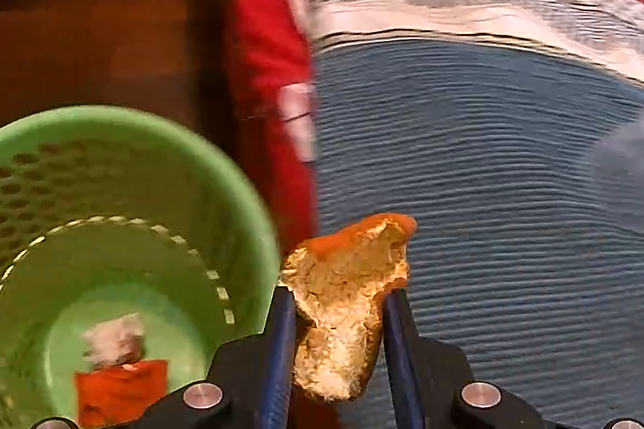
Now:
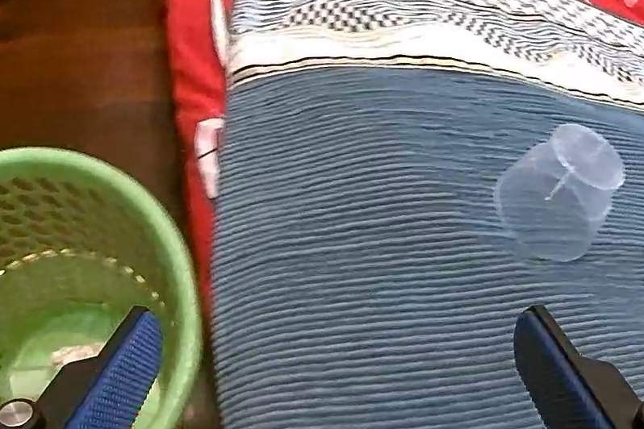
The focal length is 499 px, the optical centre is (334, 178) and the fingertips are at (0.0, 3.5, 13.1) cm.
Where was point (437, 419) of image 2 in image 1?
[554, 374]
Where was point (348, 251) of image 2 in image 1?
[457, 216]
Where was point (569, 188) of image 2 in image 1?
out of view
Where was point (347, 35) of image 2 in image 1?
[428, 10]
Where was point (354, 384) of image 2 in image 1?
[479, 341]
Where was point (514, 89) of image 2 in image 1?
[584, 73]
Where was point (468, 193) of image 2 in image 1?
[560, 165]
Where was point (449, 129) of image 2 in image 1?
[536, 105]
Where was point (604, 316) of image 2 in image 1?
out of view
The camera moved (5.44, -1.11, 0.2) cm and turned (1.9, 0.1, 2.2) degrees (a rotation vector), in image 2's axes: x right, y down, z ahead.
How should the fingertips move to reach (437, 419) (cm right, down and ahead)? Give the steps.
Same point in image 1: (554, 374)
Lens distortion: too large to triangulate
Depth by eye ≈ 18.0 cm
Right of the camera ≈ 4.2 cm
Down from the camera ≈ 9.7 cm
Offset = (right, down, depth) − fingertips = (4.2, 9.7, 18.0) − (0.0, 3.5, 13.1) = (4.2, 6.2, 4.9) cm
Between the fingers? no
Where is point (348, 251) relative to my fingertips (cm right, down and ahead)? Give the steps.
Same point in image 1: (457, 216)
Lens distortion: small
With the camera's turn undone = (457, 216) rotated by (-1.9, -0.1, -2.2) degrees = (458, 228)
Disparity in x = 458 − 348 = 110 px
Pixels from centre = 458 − 334 = 124 px
Depth = (focal length × move right − pixels from centre × move ahead) / disparity = (499 × 5.44 − 124 × 0.2) / 110 = (2714.56 − 24.8) / 110 = 2689.76 / 110 = 24.5 cm
Right of the camera = (x − centre x) × depth / focal length = (348 − 334) × 24.5 / 499 = 0.7 cm
Down from the camera = (y − centre y) × depth / focal length = (251 − 178) × 24.5 / 499 = 3.6 cm
Offset = (right, down, depth) − fingertips = (0.7, 3.6, 24.5) − (0.0, 3.5, 13.1) = (0.7, 0.1, 11.4) cm
Between the fingers? no
